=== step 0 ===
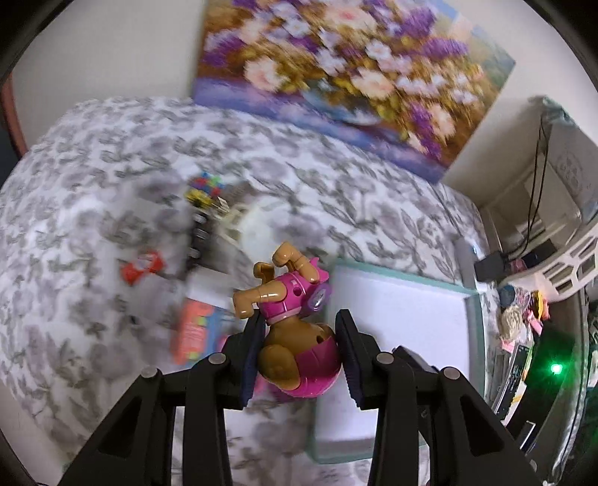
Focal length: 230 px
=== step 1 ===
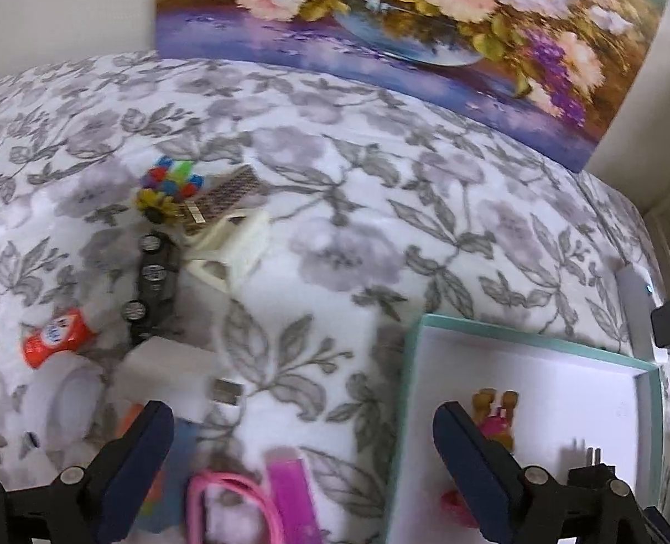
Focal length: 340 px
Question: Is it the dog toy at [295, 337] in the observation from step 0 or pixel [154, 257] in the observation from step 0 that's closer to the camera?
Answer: the dog toy at [295, 337] in the observation from step 0

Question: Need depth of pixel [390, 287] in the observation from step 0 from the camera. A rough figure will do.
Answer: 29 cm

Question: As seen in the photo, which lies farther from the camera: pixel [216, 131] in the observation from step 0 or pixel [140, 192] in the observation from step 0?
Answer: pixel [216, 131] in the observation from step 0

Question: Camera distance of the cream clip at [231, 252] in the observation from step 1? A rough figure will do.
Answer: 18 cm

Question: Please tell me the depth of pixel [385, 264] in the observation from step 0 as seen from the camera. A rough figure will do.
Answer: 31 cm

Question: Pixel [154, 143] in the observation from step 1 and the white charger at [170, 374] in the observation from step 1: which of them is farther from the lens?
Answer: pixel [154, 143] in the observation from step 1

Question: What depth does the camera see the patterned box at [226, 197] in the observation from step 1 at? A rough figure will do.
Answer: 20 cm

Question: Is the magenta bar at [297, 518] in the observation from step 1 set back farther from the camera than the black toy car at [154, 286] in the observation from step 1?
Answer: nope

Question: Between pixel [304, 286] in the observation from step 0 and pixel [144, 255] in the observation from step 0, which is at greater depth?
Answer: pixel [144, 255] in the observation from step 0

